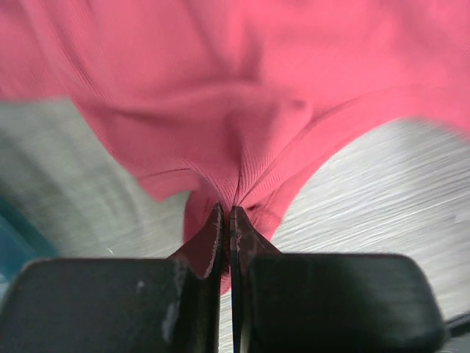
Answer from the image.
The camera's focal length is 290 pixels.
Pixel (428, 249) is 0 millimeters above the table.
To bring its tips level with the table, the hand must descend 62 millimeters.
